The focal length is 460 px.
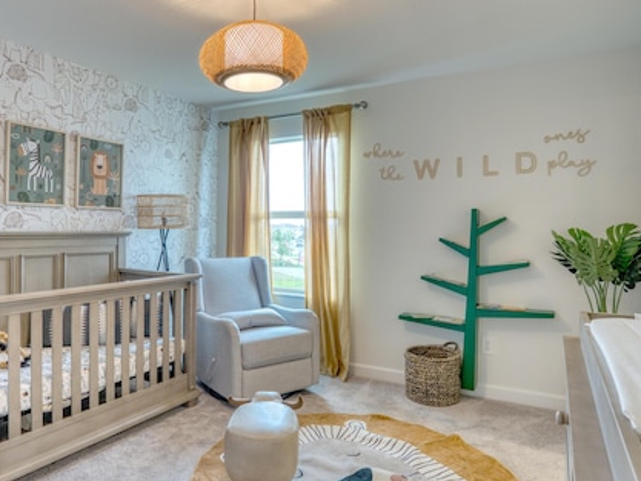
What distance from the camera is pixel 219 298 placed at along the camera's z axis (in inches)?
133

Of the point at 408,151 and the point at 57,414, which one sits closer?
the point at 57,414

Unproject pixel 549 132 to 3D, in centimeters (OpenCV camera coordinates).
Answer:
(148, -71, 322)

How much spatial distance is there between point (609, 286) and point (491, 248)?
0.70 meters

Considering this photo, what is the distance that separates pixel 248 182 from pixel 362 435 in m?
2.28

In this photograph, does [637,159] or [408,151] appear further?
[408,151]

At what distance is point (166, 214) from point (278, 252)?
3.79 ft

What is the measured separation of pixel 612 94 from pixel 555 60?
398mm

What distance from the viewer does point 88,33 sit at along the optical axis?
2459 millimetres

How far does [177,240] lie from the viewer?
3.89 m

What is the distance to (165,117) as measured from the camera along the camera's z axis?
12.2 ft

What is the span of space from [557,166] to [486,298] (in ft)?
3.24

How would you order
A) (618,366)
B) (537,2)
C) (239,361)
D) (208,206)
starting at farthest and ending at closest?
(208,206) → (239,361) → (537,2) → (618,366)

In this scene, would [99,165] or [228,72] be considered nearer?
[228,72]

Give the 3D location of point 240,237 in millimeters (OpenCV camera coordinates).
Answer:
(-729, -31, 4088)

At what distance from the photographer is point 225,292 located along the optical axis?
3426 mm

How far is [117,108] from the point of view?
3.28 meters

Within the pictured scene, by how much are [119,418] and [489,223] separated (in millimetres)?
2648

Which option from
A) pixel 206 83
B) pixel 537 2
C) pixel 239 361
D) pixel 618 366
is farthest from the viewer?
pixel 206 83

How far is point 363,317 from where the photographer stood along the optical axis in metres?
3.78

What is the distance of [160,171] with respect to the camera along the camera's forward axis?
12.2ft

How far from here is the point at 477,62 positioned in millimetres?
3174

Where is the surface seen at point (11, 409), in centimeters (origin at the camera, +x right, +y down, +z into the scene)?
(-137, 75, 193)
